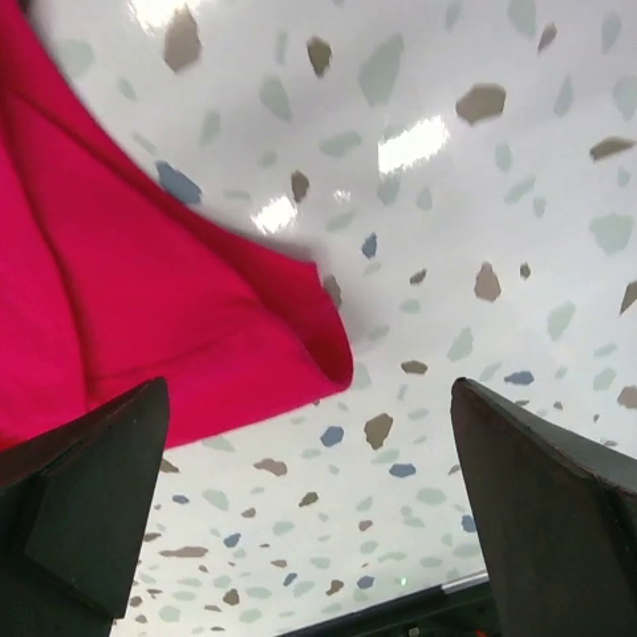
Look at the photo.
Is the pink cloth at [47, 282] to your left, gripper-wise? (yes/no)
yes

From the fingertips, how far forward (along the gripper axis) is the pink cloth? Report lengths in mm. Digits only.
74

